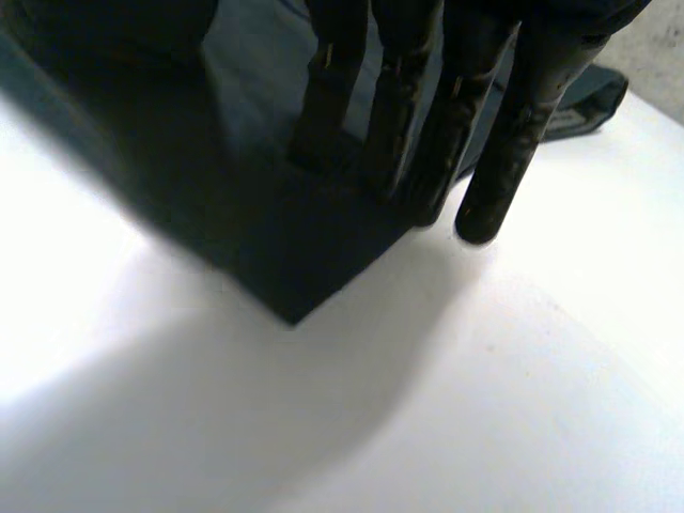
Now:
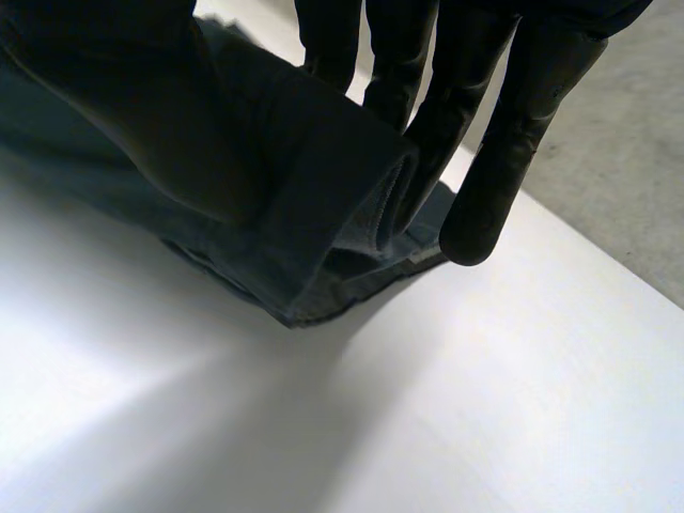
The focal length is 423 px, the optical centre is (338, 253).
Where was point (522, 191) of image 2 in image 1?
[629, 93]
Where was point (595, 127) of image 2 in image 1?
out of view
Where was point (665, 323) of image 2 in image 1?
out of view
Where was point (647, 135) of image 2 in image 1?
out of view
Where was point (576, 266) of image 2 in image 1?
out of view
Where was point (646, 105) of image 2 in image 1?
out of view
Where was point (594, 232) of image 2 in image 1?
out of view
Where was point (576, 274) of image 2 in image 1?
out of view
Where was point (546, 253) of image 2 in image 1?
[662, 161]
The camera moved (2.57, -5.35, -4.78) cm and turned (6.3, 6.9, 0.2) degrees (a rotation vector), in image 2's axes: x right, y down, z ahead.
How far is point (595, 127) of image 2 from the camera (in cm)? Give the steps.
Match in image 1: out of view, so can't triangulate
Estimated depth ≈ 60.8 cm
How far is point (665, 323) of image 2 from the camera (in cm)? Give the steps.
Match in image 1: out of view, so can't triangulate
Estimated depth ≈ 58.5 cm
